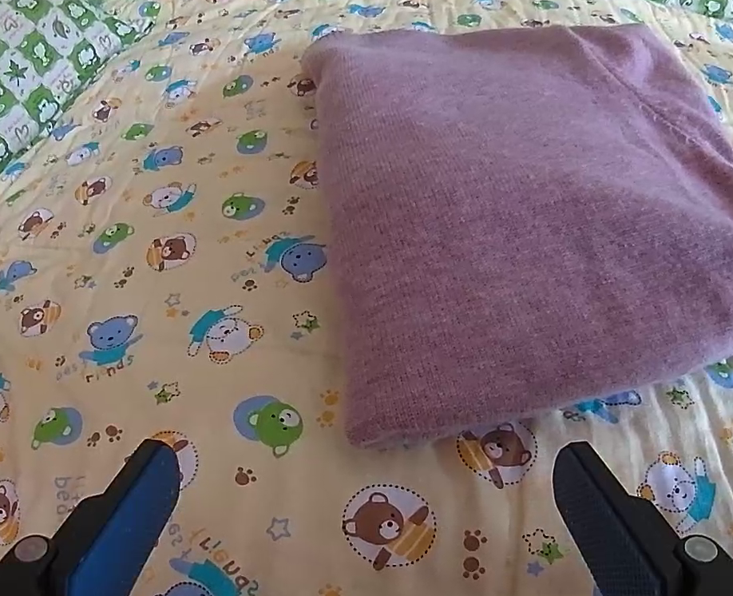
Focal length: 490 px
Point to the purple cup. Not in this picture
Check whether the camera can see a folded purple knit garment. Yes
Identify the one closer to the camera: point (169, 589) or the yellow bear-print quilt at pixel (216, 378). point (169, 589)
